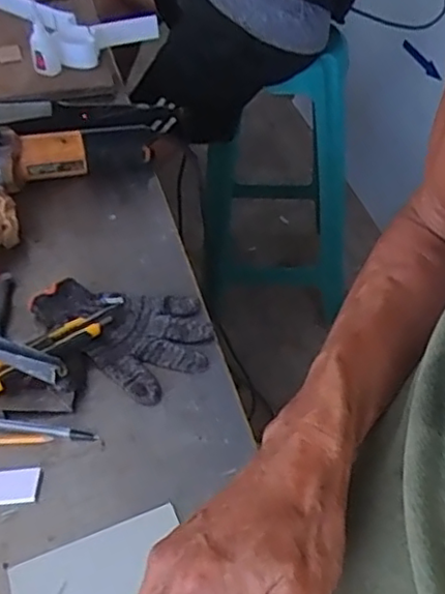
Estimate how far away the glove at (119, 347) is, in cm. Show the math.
Endpoints: (30, 310), (213, 338)
Actual size ≈ 20.0 cm
Apparent size = √((213 - 30)² + (338 - 310)²) = 185 px
Focal length ≈ 650 px
Depth = focal length · actual size / apparent size = 650 · 20.0 / 185 = 70.3 cm
